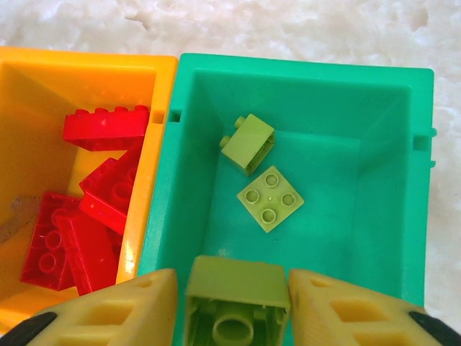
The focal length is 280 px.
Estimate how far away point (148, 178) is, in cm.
14.0
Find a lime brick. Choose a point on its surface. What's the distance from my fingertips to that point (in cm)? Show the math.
Where the fingertips would meet: at (232, 283), depth: about 9.3 cm
Lime brick: at (237, 285), depth: about 8.2 cm
Forward = object depth - fingertip depth = 8.2 - 9.3 = -1.1 cm
Right of the fingertips: about 0.1 cm
Down from the fingertips: about -0.4 cm
Straight-line distance = sqrt(forward^2 + right^2 + down^2) = sqrt((-1.1)^2 + 0.1^2 + (-0.4)^2) = 1.2 cm
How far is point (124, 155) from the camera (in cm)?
18.4
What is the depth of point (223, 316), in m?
0.081
